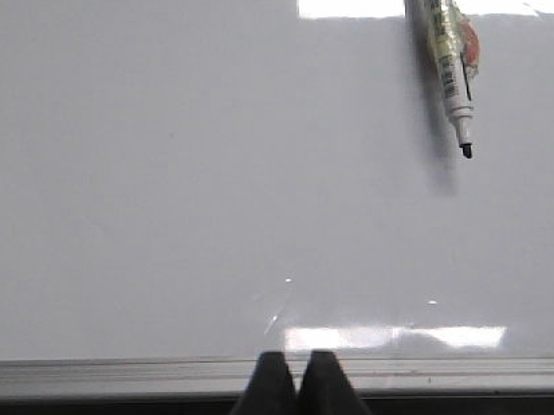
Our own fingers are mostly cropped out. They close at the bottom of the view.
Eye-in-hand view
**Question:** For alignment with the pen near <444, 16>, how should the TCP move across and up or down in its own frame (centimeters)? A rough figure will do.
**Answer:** right 8, up 4

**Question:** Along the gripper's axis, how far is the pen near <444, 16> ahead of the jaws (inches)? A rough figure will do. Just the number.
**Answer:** 11

